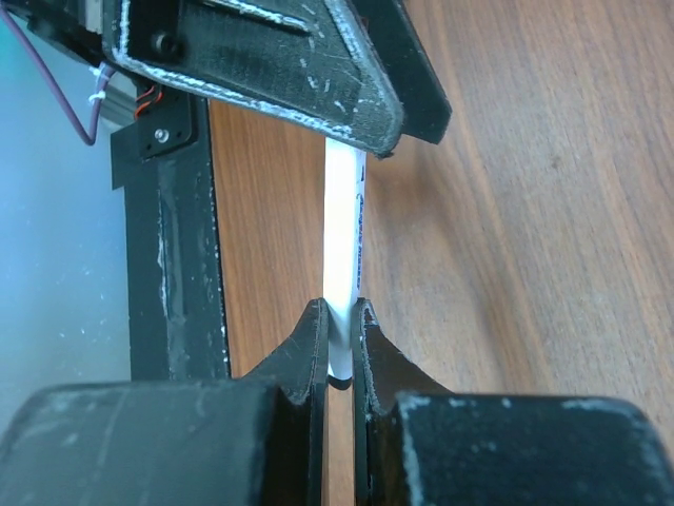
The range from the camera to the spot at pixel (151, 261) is 15.7 in.
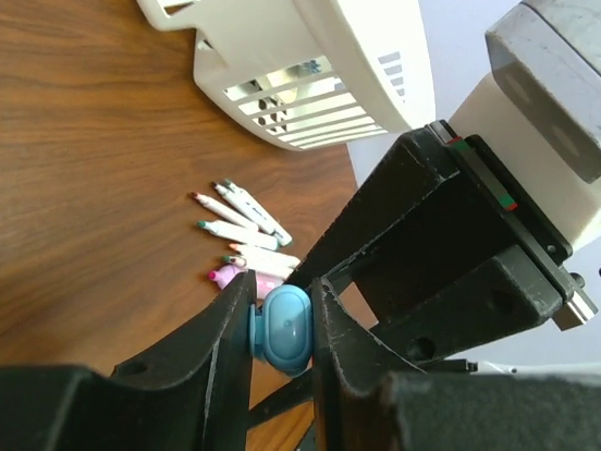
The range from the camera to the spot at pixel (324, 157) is 23.5 in.
